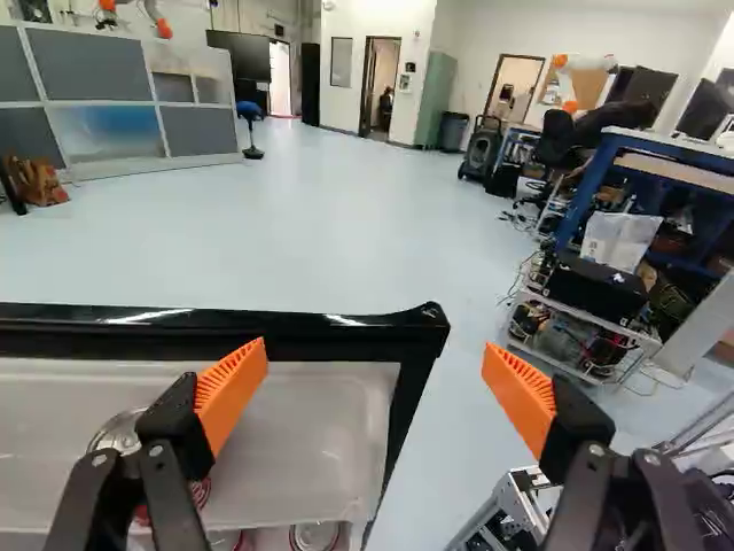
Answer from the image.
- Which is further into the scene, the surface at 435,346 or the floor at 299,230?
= floor at 299,230
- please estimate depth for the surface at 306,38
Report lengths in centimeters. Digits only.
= 698.4
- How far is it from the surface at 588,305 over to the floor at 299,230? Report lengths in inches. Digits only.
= 75.1
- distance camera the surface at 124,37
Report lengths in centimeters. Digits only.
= 231.0
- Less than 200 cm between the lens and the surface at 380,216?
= No
